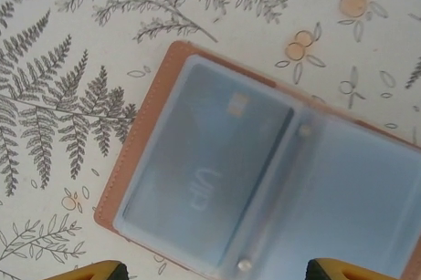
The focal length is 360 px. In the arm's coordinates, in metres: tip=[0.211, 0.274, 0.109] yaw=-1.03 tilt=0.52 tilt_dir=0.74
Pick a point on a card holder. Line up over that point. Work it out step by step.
Card holder: pixel (278, 202)
Going straight down, the gripper lands at: (236, 225)
Error right in the picture ≈ 0.020 m
Error up in the picture ≈ 0.010 m
Picture right, in the arm's axes = (cos(yaw), sin(yaw)) = (cos(-1.03), sin(-1.03)) = (0.515, -0.857)
Picture up, in the arm's axes = (-sin(yaw), cos(yaw)) = (0.857, 0.515)
Move = error right × picture right + error up × picture up = 0.020 × (0.515, -0.857) + 0.010 × (0.857, 0.515) = (0.019, -0.012) m
Goal = tip + move = (0.211, 0.274) + (0.019, -0.012) = (0.230, 0.262) m
Length of the move = √(0.019² + (-0.012)²) = 0.022 m
Lined up before moving (within 0.02 m)? 0.022 ≥ 0.02, so no
